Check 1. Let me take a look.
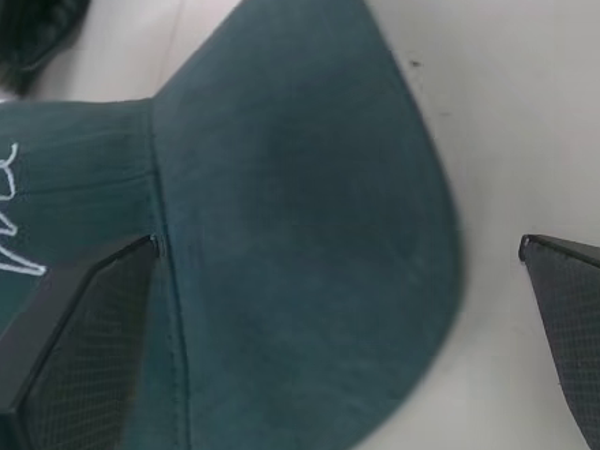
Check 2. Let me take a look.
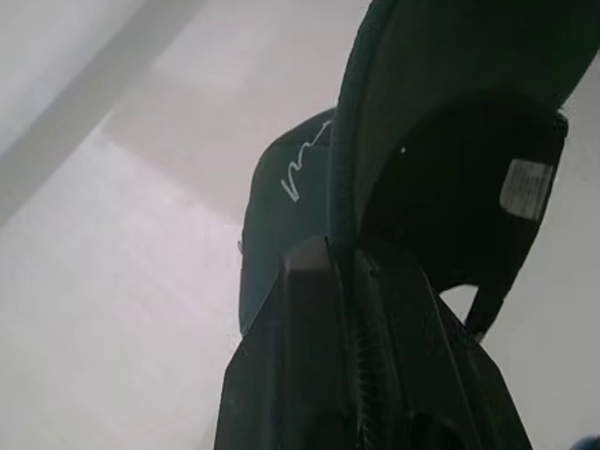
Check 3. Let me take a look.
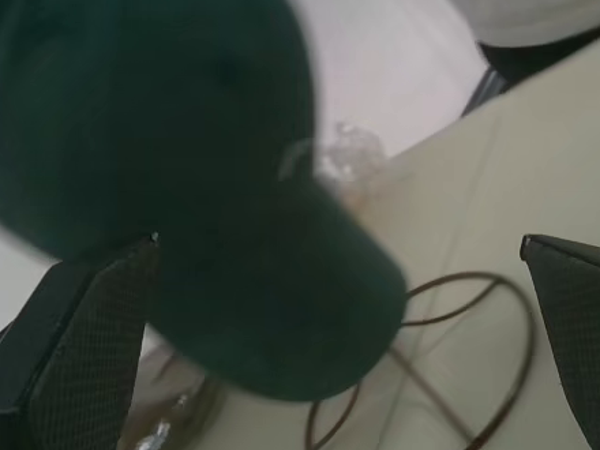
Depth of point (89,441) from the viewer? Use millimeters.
70 mm.
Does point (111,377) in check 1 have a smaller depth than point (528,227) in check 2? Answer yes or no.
Yes.
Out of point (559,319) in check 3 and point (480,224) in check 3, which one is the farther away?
Point (480,224) in check 3.
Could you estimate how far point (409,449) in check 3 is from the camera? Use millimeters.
271 mm.
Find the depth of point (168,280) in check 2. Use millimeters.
773 mm.
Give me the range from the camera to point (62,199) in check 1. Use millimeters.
157 mm.
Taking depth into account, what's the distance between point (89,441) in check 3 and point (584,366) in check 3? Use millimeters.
73 mm.
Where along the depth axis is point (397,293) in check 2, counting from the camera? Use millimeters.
76 mm.
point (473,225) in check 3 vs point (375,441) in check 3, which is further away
Point (473,225) in check 3.
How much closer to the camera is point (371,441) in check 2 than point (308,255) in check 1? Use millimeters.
61 mm.
